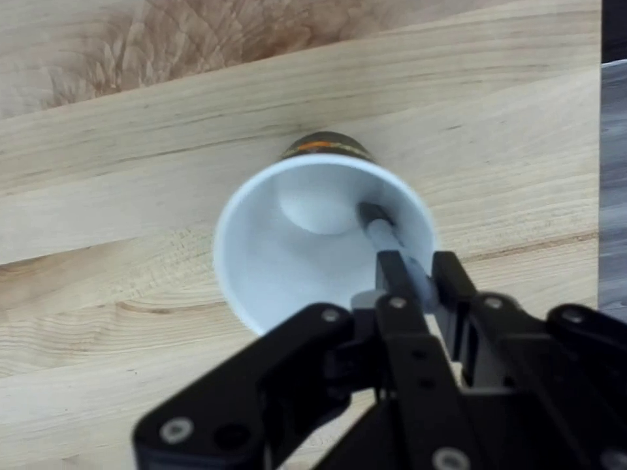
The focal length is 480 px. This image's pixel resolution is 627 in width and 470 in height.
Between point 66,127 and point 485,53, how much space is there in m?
0.24

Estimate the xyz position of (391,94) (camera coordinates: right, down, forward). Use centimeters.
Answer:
(4.4, -7.9, 26.8)

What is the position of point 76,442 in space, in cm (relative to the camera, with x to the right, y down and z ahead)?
(-18.5, 16.3, 38.3)

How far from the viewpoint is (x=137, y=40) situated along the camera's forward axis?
26.1 centimetres

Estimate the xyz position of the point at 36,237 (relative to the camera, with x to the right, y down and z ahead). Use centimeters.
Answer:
(-17.5, 0.2, 31.1)

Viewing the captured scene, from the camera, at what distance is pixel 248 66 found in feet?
0.87

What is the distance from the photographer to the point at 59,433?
0.38 metres

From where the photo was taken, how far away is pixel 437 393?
3.36 inches

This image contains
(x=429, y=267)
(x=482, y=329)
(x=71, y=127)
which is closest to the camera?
(x=482, y=329)

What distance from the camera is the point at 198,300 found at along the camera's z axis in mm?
326

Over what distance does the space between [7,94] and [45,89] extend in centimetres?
2.2

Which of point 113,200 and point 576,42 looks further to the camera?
point 113,200

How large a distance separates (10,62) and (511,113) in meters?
0.28

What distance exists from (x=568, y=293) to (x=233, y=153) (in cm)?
23.8

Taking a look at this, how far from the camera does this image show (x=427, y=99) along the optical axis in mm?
268

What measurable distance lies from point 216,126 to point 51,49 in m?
0.09

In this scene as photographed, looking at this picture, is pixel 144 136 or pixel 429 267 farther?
pixel 144 136

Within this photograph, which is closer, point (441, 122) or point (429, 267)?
point (429, 267)

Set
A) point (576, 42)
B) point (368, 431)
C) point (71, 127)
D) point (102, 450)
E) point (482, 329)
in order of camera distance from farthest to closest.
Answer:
1. point (102, 450)
2. point (71, 127)
3. point (576, 42)
4. point (482, 329)
5. point (368, 431)

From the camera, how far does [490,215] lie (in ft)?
0.97

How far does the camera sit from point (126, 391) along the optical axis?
1.183ft

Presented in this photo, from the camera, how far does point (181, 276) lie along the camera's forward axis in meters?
0.32
